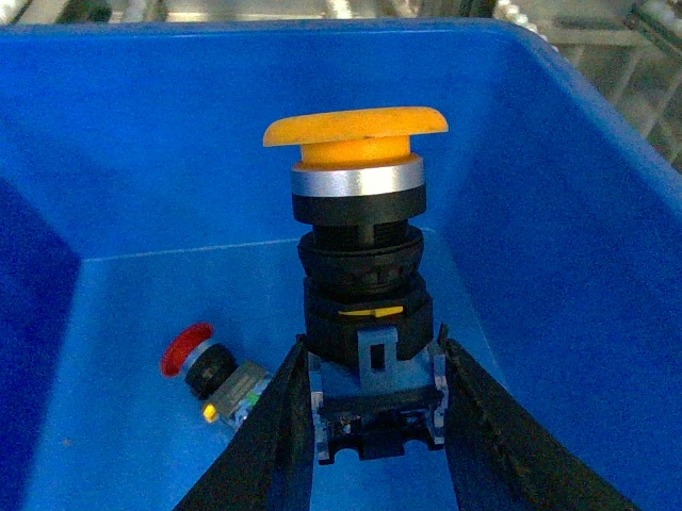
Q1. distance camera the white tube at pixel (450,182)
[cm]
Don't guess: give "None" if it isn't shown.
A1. None

Q2. I need to know which is nearer the camera, point (25,336) or point (444,250).
A2. point (25,336)

Q3. How far is the yellow button at pixel (360,278) from where the picture was taken, in cm? Don't guess: give "None" if it isn't shown.
A3. 9

Q4. Compute the depth of point (208,297) in camera coordinates. [cm]
A4. 32

